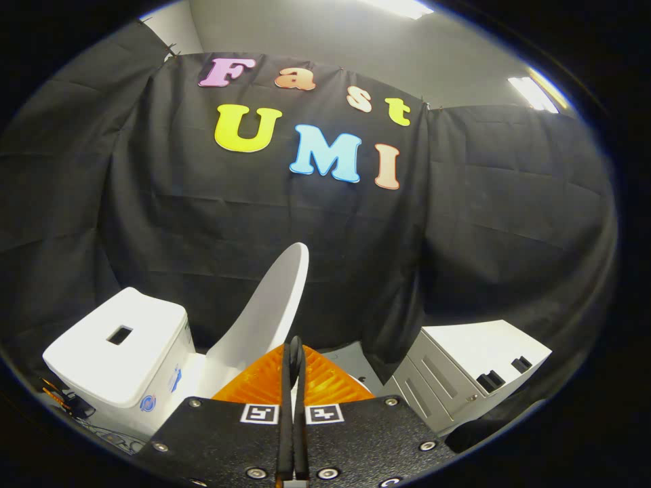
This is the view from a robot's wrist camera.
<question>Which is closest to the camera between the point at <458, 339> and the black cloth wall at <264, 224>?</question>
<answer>The point at <458, 339></answer>
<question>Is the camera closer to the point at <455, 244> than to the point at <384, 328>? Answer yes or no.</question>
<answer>Yes</answer>
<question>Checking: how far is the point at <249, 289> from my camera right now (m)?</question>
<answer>1.033 meters</answer>
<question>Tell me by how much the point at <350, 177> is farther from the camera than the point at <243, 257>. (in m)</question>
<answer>0.155 meters</answer>
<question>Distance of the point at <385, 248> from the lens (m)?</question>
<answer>1.298 meters</answer>
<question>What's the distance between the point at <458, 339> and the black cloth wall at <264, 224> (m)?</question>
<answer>0.959 meters</answer>
